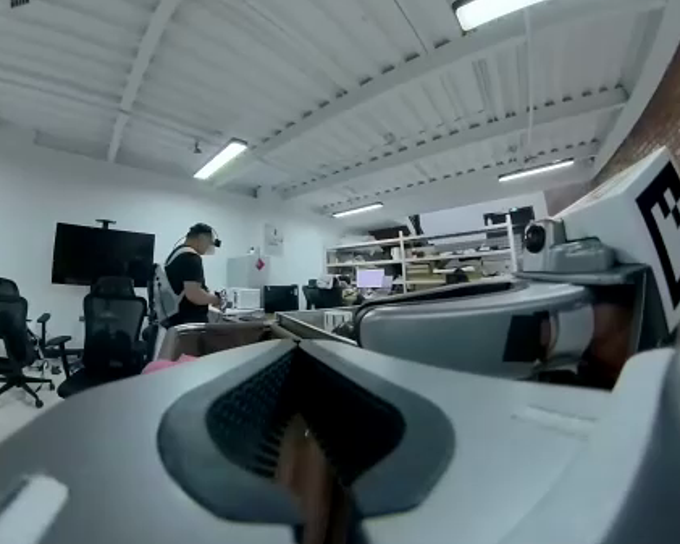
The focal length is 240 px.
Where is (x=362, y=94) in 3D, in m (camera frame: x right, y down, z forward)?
(0.302, -1.790, 2.108)

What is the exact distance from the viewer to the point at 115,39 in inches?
35.29

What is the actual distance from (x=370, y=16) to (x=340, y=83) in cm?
76.5

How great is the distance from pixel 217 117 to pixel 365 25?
189.9cm

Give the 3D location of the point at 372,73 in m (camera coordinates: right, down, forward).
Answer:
(0.412, -1.952, 1.970)

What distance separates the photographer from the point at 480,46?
149.1 cm

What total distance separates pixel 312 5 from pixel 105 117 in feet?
8.649

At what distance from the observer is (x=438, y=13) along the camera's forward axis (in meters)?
1.336

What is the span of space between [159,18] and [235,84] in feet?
3.287

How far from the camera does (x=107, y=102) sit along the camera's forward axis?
146.2 centimetres

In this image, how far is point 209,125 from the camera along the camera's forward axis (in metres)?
2.291

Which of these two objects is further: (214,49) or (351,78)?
(351,78)

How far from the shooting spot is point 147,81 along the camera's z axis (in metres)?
1.466

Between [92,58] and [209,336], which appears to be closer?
[209,336]

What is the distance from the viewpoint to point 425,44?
165.5cm

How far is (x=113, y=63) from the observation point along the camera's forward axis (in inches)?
43.18
